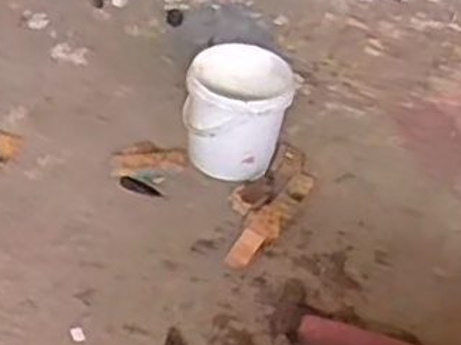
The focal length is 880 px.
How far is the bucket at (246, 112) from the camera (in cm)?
107.9
